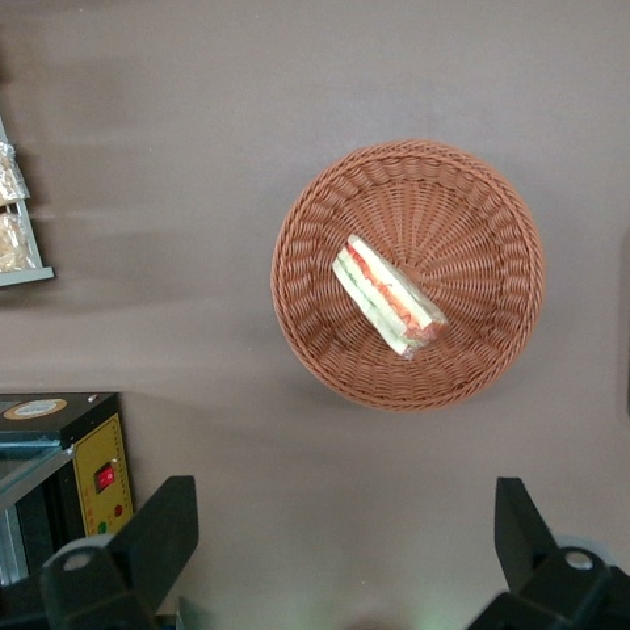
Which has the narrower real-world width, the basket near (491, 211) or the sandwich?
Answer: the sandwich
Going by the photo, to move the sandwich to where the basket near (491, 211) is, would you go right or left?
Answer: right
